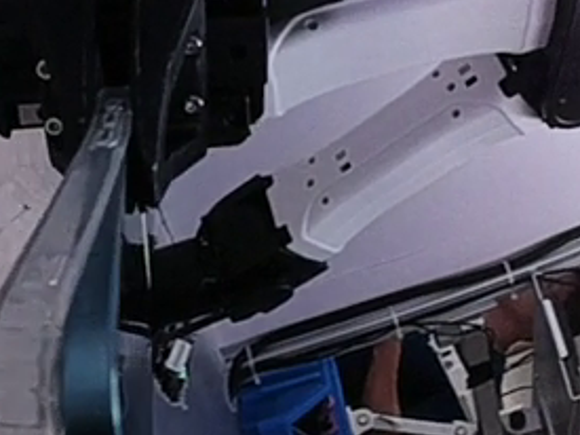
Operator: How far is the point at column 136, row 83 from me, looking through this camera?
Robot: 0.194 meters
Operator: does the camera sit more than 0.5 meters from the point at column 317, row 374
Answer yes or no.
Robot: yes
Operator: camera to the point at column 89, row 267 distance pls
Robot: 0.107 meters
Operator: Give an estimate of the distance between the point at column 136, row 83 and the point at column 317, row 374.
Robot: 0.705 meters
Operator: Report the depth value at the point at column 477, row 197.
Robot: 0.826 meters
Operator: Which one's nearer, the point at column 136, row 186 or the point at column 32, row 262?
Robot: the point at column 32, row 262
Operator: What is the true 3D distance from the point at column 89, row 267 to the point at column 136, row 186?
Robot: 0.074 meters
